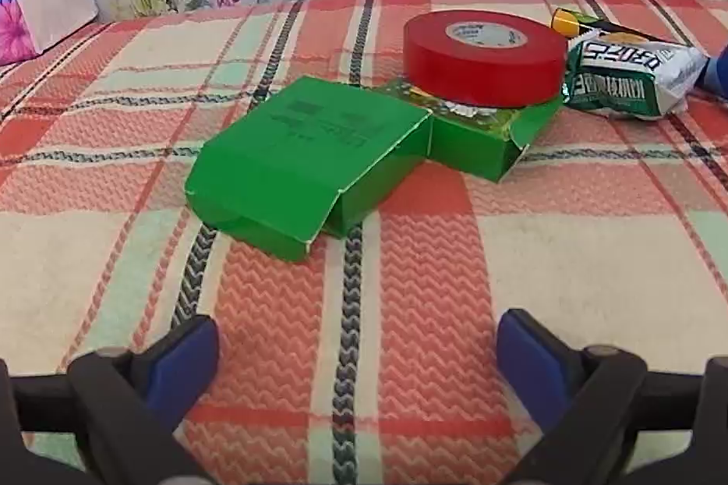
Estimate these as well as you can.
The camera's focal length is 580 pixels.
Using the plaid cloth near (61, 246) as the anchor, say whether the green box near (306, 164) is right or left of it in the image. right
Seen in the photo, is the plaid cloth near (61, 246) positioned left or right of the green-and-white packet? left
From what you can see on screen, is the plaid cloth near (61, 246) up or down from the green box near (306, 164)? down
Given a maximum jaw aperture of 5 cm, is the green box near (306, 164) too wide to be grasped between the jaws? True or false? true
